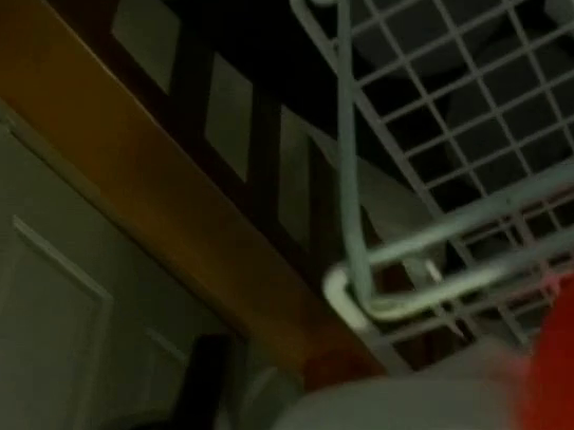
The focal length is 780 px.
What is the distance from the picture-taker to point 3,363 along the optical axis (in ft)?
4.349

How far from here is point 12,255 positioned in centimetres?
145.4

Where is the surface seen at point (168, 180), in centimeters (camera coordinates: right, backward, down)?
(-7.2, -47.9, -2.1)

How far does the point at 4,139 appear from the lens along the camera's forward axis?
1.577 meters

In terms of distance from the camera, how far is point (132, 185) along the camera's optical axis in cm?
48.0

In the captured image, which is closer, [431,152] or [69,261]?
[431,152]

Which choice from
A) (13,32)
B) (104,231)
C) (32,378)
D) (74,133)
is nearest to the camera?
(13,32)

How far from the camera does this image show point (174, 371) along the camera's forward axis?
5.528 ft

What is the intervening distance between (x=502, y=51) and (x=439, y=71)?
0.140ft

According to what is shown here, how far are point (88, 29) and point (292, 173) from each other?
0.256 metres

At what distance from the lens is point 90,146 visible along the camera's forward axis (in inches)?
18.12

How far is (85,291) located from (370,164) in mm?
1101

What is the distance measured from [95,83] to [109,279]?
1.254 metres

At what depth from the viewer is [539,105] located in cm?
53.4

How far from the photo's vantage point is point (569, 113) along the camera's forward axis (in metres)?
0.549

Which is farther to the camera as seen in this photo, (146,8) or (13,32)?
(146,8)

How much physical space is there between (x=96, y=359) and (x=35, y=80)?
1.158 meters

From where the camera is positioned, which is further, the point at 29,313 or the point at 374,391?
the point at 29,313

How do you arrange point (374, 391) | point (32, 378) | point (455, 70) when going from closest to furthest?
point (374, 391)
point (455, 70)
point (32, 378)

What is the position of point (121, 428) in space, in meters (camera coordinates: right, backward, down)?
(-0.322, -1.480, 0.415)

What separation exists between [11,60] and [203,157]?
0.129 metres

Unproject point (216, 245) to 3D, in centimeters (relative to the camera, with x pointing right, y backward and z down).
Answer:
(-4.7, -51.5, 2.1)

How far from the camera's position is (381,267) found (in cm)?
21.6
